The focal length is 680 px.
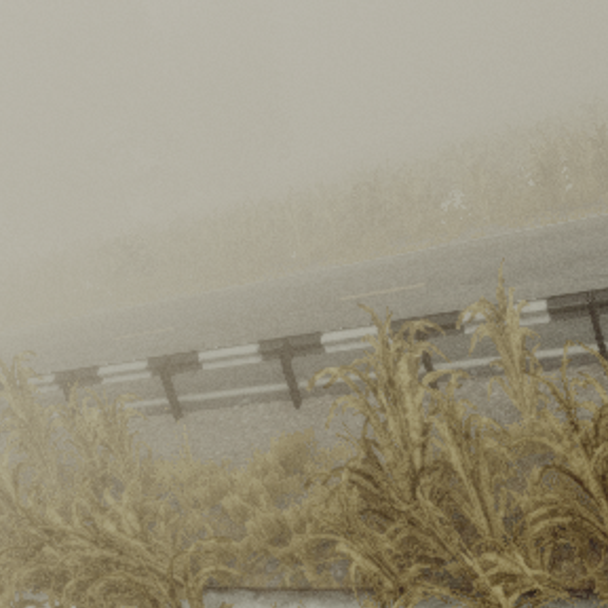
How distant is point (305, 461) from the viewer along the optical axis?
25.6ft

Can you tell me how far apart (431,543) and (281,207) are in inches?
642

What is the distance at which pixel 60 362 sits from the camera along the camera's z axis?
1552cm

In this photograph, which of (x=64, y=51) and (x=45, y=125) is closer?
(x=64, y=51)

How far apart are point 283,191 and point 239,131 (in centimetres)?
577

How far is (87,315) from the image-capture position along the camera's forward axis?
2107 cm

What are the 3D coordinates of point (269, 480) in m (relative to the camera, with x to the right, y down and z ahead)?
(-0.34, 1.76, 7.42)

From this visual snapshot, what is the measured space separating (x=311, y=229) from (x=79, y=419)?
552 inches

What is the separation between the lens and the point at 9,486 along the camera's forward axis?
807 centimetres

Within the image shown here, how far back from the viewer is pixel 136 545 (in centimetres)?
602

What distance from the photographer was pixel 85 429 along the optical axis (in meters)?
8.92

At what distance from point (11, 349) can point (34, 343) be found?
0.64 meters

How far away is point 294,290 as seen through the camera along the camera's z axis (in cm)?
1554

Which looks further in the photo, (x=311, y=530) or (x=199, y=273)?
(x=199, y=273)

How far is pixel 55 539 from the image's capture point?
20.7 ft

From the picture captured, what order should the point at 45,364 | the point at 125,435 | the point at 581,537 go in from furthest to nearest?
the point at 45,364, the point at 125,435, the point at 581,537

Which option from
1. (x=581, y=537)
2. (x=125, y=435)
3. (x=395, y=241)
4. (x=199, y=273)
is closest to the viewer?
(x=581, y=537)

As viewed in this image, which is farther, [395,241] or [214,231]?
[214,231]

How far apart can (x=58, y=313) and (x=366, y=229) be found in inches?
439

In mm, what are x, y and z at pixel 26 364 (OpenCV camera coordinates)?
(-6337, 1225, 16331)
